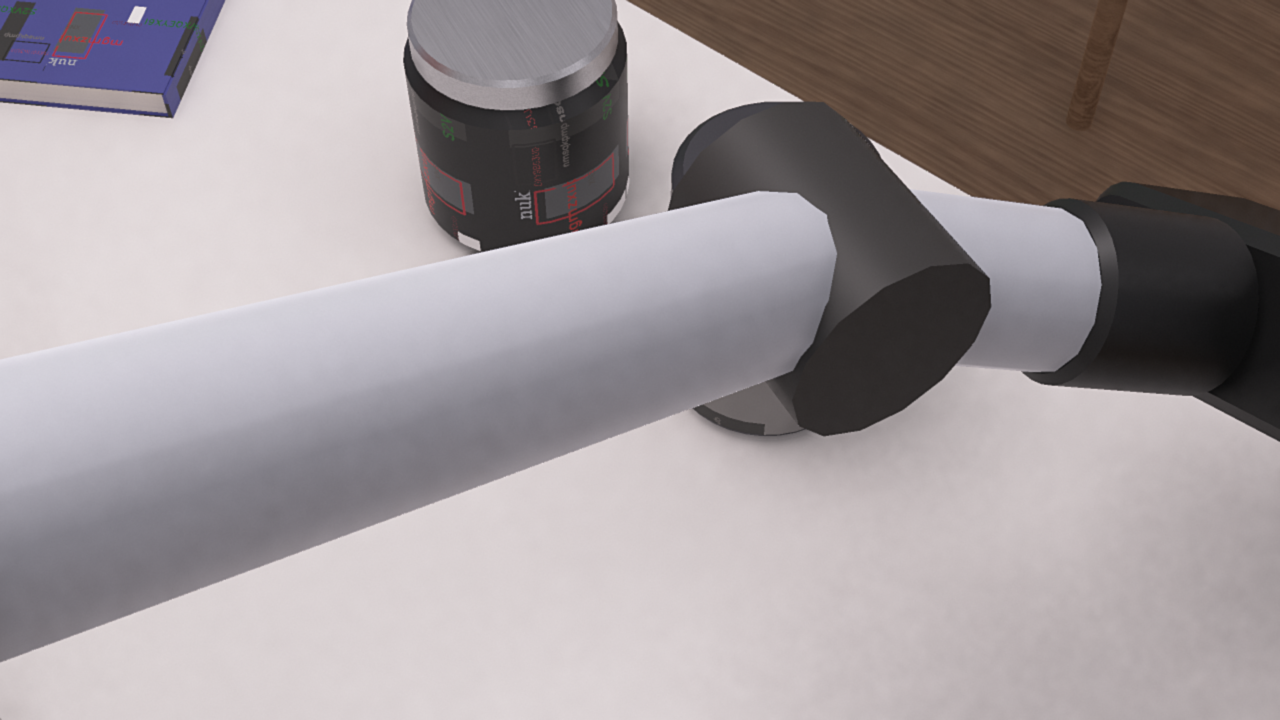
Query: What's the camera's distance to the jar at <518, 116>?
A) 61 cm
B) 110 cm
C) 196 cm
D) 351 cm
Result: A
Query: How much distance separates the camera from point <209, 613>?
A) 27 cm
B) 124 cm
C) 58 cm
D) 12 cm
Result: C
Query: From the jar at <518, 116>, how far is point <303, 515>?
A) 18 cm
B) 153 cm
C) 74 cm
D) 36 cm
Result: D
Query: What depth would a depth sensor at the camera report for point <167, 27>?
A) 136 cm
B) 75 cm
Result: B
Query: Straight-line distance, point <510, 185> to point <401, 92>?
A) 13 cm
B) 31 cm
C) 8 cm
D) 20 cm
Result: A
